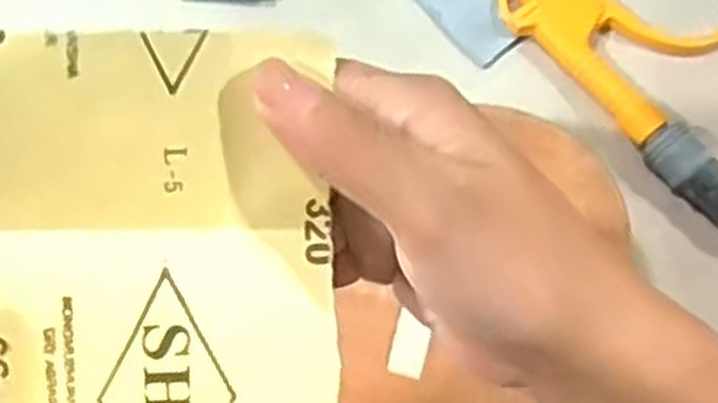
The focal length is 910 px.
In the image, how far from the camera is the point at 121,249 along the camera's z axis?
0.223 metres

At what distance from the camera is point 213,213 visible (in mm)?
231

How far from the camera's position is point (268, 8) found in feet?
1.790

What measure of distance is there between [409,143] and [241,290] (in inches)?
2.26

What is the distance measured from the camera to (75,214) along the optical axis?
0.217 metres

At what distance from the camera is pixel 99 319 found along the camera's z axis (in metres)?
0.224

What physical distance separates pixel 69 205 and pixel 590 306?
5.01 inches

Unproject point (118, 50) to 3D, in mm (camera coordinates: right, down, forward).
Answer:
(-56, -35, 206)

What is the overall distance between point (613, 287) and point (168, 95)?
0.118 meters

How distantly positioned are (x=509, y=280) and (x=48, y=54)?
0.117 m

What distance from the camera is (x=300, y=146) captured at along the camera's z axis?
21.6 centimetres

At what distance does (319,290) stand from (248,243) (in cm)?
2.2

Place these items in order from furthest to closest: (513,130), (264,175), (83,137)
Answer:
(513,130)
(264,175)
(83,137)

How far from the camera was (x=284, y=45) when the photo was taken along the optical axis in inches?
8.78

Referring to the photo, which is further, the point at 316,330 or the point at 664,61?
the point at 664,61

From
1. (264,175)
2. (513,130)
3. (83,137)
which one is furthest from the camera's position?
(513,130)

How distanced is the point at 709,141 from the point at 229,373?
393 millimetres

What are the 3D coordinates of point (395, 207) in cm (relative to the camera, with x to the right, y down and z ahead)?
(0.8, 0.1, 21.3)

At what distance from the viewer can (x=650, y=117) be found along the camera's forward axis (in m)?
0.514

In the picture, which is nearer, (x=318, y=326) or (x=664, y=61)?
(x=318, y=326)

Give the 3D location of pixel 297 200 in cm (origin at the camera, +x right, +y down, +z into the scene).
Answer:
(-1.6, 0.0, 23.7)

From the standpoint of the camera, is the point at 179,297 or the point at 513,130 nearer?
the point at 179,297

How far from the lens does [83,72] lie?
20.5 cm
